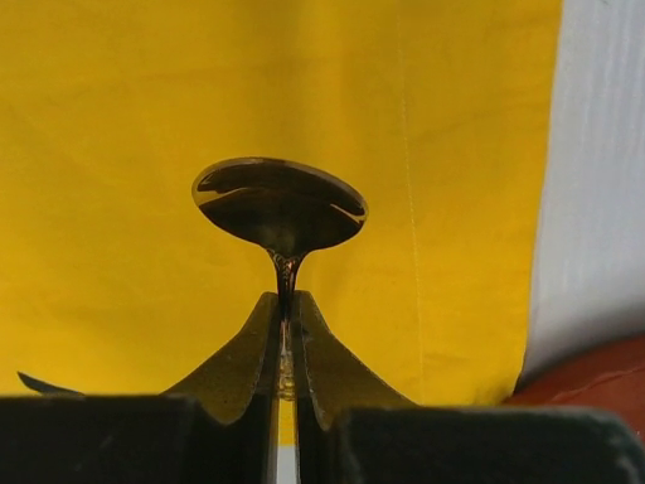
Which one is closer to the lens, the dark shiny spoon seen at 280,202 or point 587,46, in this image? The dark shiny spoon seen at 280,202 is closest.
Tell me the distance between the camera and point 310,377. Round it. That's 9 centimetres.
What distance separates point 44,11 from the camera? Round it. Somewhere near 13 centimetres.
Is the separation between point 29,343 and the camera under 10 centimetres? No
Is it the case that point 478,364 is closer to the camera than point 101,129? No
what depth is point 567,374 at
Round it. That's 21 centimetres.
Give me the direct distance from the dark shiny spoon seen at 280,202 to point 478,364. Round it. approx 14 centimetres
